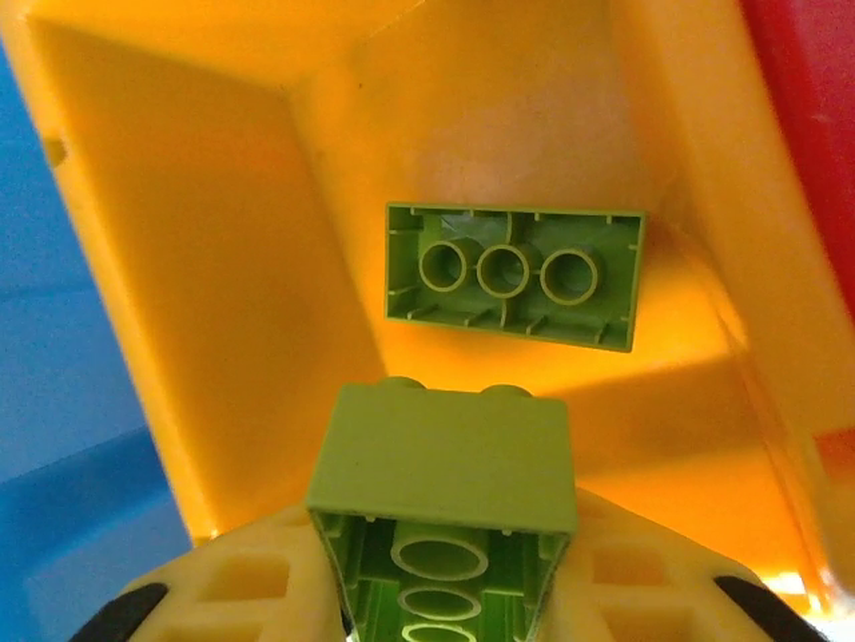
Prompt: How far across, left or right, is the yellow bin at (x=227, y=308) from the jaws, in cm? Digits only. Count right as positive.
Response: -4.7

Prompt: To line the hand up with the red bin at (x=802, y=121), how far left or right, and how far up or down, in cm? Digits only. Positive means right and up.
Response: (8.0, 6.4)

Prompt: How far off is the green brick from the hand's fingertips, in cm? Digits only.
Response: 3.6

